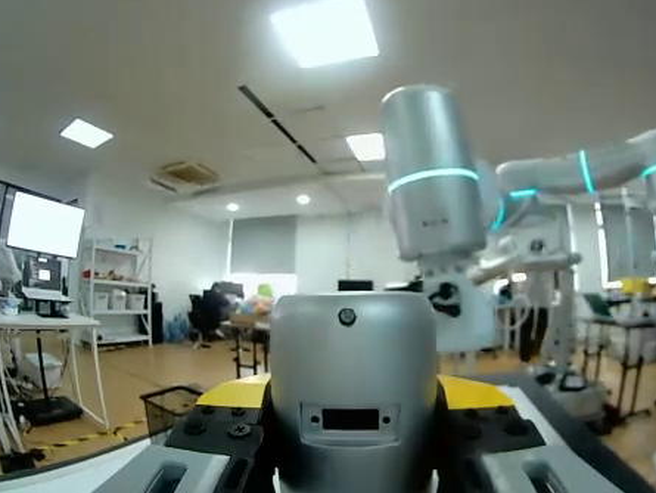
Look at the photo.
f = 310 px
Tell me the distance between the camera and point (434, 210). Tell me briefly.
About 0.28 m.
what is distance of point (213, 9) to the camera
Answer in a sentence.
I'd say 1.47 m.
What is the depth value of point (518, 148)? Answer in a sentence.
It's about 3.08 m away.
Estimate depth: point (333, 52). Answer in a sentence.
It's about 1.88 m away.
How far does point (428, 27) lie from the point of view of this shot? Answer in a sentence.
I'd say 1.62 m.
